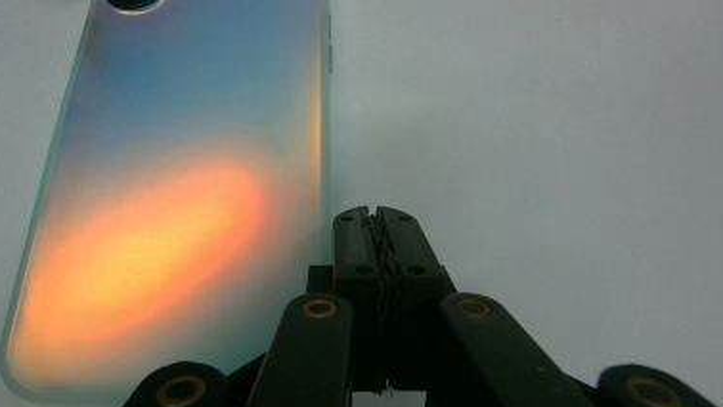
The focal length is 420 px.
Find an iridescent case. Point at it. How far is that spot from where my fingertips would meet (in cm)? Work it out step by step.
Where the fingertips would meet: at (368, 257), depth ≈ 11.4 cm
Iridescent case: at (176, 241), depth ≈ 11.2 cm
Ahead = object depth − fingertip depth = 11.2 − 11.4 = -0.2 cm
Right of the fingertips ≈ -5.2 cm
Down from the fingertips ≈ -0.4 cm
Distance = √(ahead² + right² + down²) = √((-0.2)² + (-5.2)² + (-0.4)²) = 5.2 cm
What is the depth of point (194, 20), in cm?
13.9
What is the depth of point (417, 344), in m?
0.08
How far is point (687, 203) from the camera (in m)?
0.12
